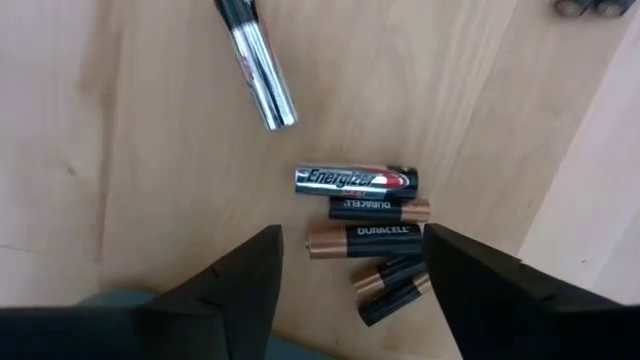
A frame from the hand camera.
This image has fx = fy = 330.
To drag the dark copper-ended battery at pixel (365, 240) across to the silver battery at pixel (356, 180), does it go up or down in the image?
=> Up
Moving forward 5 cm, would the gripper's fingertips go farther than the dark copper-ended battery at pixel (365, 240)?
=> Yes
